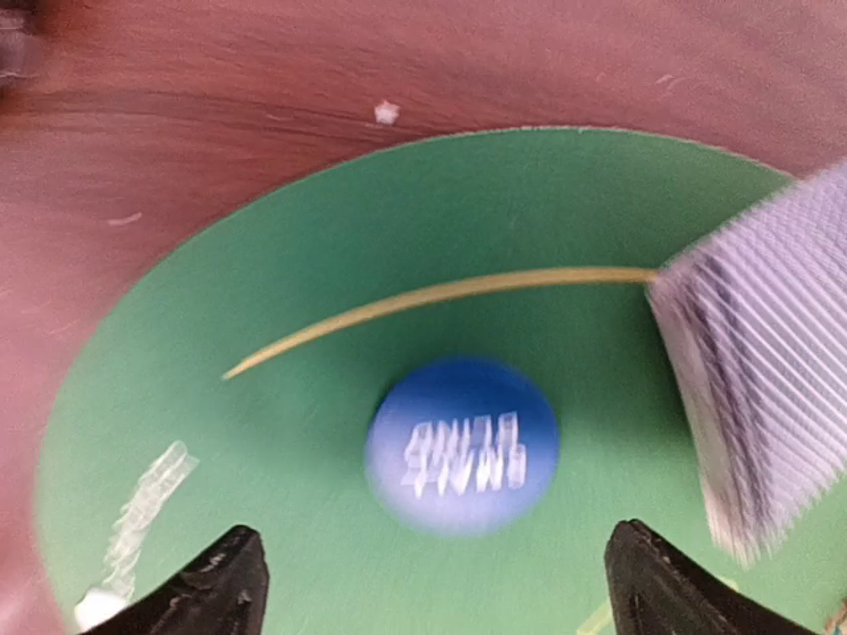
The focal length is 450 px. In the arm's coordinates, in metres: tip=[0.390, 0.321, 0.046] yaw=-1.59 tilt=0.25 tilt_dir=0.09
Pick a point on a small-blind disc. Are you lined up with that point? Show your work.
Small-blind disc: pixel (462, 443)
Spot straight below the gripper: (438, 509)
Offset right in the image: about 0.007 m
Offset up in the image: about 0.019 m
Image right, in the arm's axes = (cos(yaw), sin(yaw)) = (cos(-1.59), sin(-1.59)) = (-0.019, -1.000)
Image up, in the arm's axes = (-sin(yaw), cos(yaw)) = (1.000, -0.019)
Move = offset right * image right + offset up * image up = 0.007 * (-0.019, -1.000) + 0.019 * (1.000, -0.019) = (0.019, -0.007) m
Target = tip + move = (0.390, 0.321) + (0.019, -0.007) = (0.409, 0.314) m
Distance to move = sqrt(0.019^2 + (-0.007)^2) = 0.02025 m
Lined up (within 0.02 m)? 0.02025 >= 0.02, so no
